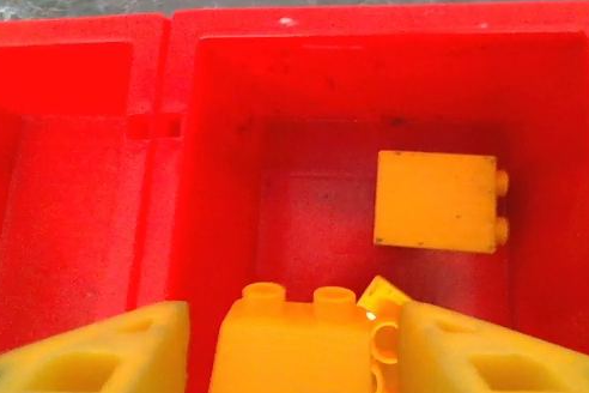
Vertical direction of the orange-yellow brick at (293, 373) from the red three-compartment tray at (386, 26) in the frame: down
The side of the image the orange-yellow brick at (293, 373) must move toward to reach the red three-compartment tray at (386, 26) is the right.
